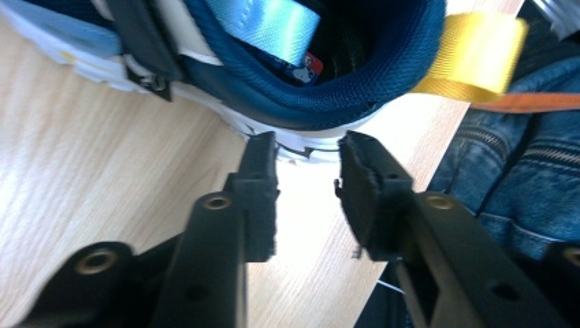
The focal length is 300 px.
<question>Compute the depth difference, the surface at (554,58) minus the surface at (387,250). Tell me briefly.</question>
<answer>It's 18 centimetres farther away.</answer>
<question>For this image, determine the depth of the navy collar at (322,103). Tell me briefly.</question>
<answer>Estimated at 10 centimetres.</answer>
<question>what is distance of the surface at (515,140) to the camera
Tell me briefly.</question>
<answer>25 centimetres, roughly.</answer>
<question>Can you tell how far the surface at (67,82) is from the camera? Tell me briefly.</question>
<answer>The surface at (67,82) sits about 15 centimetres away.</answer>
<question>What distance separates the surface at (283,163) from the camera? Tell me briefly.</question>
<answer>It's about 18 centimetres away.</answer>
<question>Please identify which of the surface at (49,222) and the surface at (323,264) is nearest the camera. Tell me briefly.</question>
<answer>Should be the surface at (49,222).</answer>
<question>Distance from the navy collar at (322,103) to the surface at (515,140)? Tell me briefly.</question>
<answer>23 centimetres or so.</answer>
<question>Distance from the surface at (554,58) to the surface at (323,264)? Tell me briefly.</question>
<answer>29 centimetres</answer>
